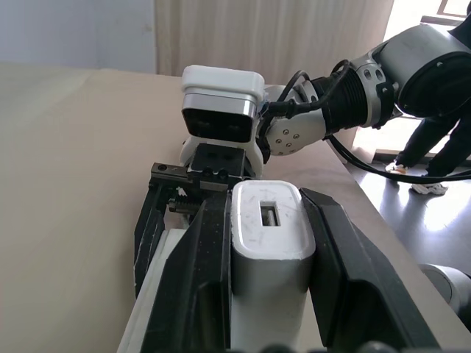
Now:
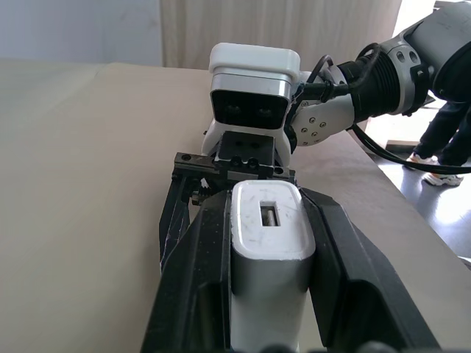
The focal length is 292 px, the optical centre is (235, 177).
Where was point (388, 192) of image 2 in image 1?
[361, 202]
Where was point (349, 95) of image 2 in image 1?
[320, 109]
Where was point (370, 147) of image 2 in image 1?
[346, 157]
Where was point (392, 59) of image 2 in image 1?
[360, 77]
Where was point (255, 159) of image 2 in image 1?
[224, 171]
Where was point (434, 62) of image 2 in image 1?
[399, 79]
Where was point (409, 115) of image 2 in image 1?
[378, 128]
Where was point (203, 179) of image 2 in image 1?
[179, 187]
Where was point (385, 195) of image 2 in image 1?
[356, 205]
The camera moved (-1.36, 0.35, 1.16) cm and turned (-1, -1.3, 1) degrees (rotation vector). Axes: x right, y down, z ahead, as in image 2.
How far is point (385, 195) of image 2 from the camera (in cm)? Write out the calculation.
Same point in image 1: (356, 205)
Lens distortion: small
Without the rotation = (356, 205) rotated by (1, 1.3, -1) degrees = (364, 198)
Parallax in x = 364 - 385 = -21 px
Pixels from centre = 364 - 235 = 129 px
Depth = (focal length * move right - pixels from centre * move ahead) / parallax = (292 * (-1.36) - 129 * 1.16) / (-21) = (-397.12 - 149.64) / (-21) = -546.76 / (-21) = 26.0 cm
